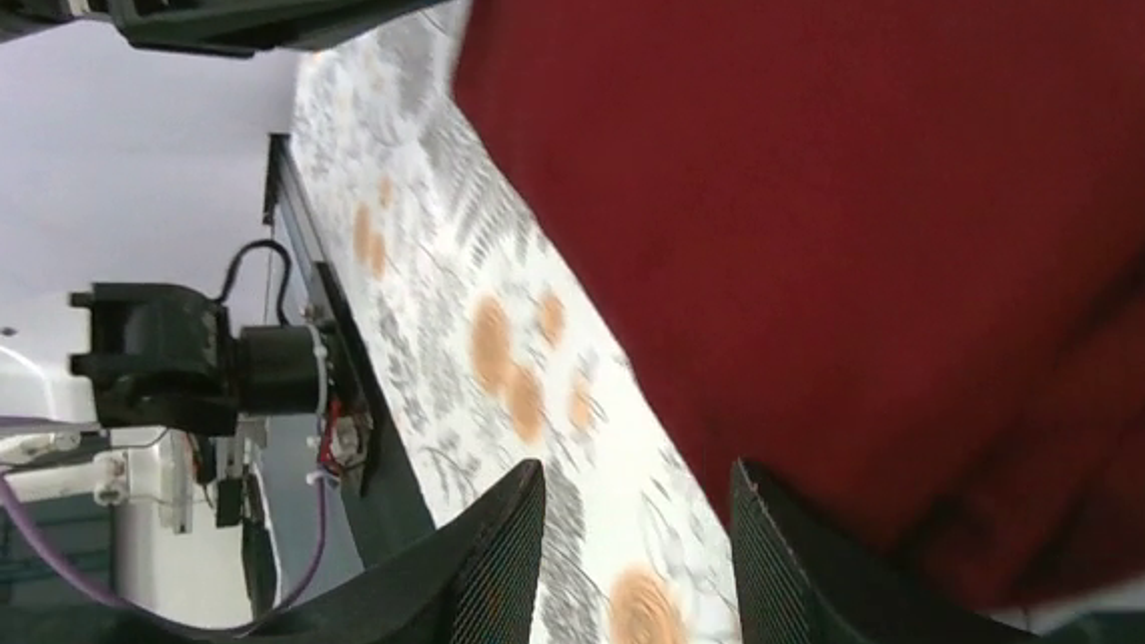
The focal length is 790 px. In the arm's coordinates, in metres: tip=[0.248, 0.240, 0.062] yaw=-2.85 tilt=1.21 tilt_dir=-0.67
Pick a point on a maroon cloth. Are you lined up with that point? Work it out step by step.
Maroon cloth: at (903, 169)
Going straight down, the gripper lands at: (785, 463)
Gap right in the picture ~ 0.032 m
Gap up in the picture ~ 0.056 m
Picture right, in the arm's axes = (cos(yaw), sin(yaw)) = (cos(-2.85), sin(-2.85)) = (-0.958, -0.287)
Picture up, in the arm's axes = (-sin(yaw), cos(yaw)) = (0.287, -0.958)
Move = gap right * picture right + gap up * picture up = 0.032 * (-0.958, -0.287) + 0.056 * (0.287, -0.958) = (-0.015, -0.063) m
Target = tip + move = (0.248, 0.240) + (-0.015, -0.063) = (0.233, 0.177) m
Length of the move = sqrt((-0.015)**2 + (-0.063)**2) = 0.065 m
Lined up (within 0.02 m)? 0.065 >= 0.02, so no
